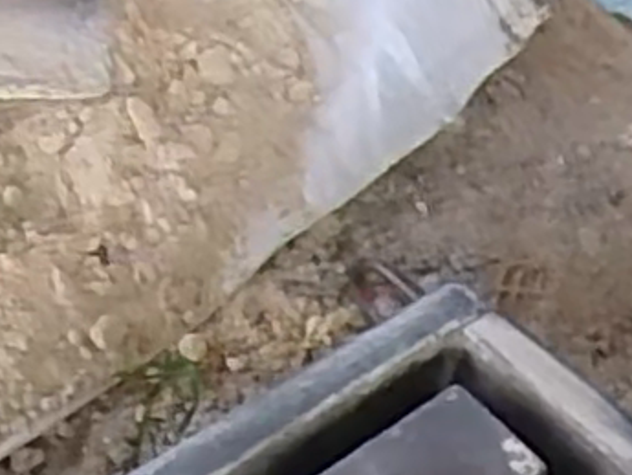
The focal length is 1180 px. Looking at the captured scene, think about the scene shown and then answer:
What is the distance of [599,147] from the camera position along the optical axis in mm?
773

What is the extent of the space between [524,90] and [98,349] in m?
0.371

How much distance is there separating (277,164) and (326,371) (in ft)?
0.835

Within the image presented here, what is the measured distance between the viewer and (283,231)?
2.181ft

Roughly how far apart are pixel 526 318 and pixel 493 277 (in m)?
0.031

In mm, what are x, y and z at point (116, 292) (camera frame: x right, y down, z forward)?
(-104, 29, 612)

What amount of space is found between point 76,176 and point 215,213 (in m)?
0.080

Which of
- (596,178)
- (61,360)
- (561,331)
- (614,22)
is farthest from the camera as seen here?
(614,22)

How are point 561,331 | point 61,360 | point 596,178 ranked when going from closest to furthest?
point 61,360 < point 561,331 < point 596,178

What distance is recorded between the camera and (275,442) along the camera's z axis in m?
0.444

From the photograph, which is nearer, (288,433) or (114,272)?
(288,433)

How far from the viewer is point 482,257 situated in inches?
27.20

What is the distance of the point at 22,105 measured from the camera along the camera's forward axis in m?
0.667

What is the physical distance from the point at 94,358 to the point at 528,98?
37.1 cm

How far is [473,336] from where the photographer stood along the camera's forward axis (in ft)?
1.600

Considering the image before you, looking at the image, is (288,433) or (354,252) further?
(354,252)

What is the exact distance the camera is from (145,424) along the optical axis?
575 millimetres

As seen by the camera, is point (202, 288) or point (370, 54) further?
point (370, 54)

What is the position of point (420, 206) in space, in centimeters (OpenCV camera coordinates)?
(6.2, -1.8, 71.5)

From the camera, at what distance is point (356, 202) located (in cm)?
70.0

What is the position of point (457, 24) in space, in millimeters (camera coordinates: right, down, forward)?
(92, -140, 799)

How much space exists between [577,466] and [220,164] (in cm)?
29.1

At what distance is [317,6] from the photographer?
81.0 cm
